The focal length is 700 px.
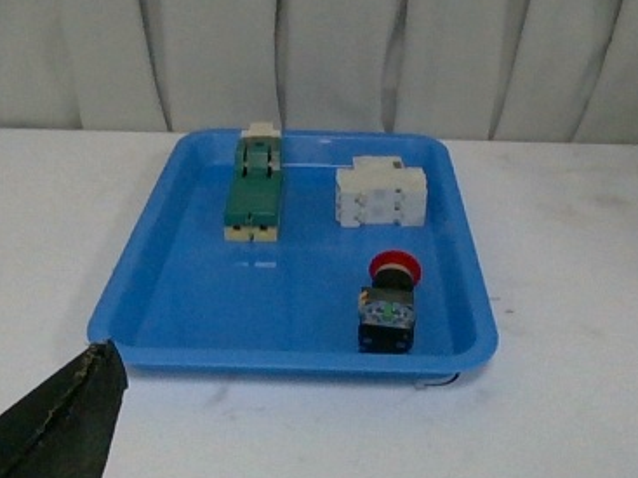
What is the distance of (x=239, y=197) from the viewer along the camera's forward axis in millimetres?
583

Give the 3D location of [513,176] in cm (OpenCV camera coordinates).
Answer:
(19.3, -6.2, 68.2)

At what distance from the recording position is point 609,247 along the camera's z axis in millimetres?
581

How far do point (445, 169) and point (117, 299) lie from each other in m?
0.312

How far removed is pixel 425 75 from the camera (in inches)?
27.24

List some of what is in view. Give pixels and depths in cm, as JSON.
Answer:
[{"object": "button", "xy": [388, 298], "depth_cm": 47.1}, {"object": "tray", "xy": [209, 298], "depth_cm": 52.2}]

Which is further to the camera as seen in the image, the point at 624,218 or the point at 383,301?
the point at 624,218

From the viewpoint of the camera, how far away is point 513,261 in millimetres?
564

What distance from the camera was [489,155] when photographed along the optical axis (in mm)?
717

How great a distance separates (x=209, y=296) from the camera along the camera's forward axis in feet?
1.718

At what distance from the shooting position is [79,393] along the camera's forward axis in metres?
0.087

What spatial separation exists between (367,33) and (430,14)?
0.205 feet

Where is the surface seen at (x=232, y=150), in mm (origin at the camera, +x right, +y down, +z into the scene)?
(-85, -88, 682)

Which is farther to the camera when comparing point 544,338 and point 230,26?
point 230,26

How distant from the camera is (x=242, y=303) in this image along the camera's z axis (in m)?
0.518

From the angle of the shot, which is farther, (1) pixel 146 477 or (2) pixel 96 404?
(1) pixel 146 477

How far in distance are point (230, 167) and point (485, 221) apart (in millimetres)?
251

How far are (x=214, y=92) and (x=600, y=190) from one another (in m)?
0.396
